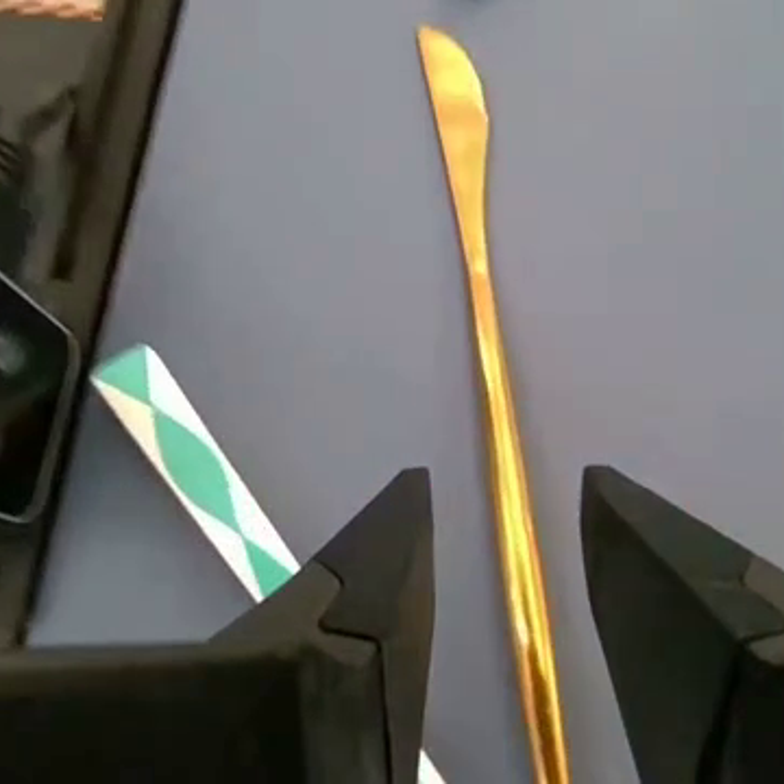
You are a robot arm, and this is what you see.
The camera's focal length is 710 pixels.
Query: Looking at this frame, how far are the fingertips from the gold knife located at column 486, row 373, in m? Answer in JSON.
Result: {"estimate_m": 0.062}
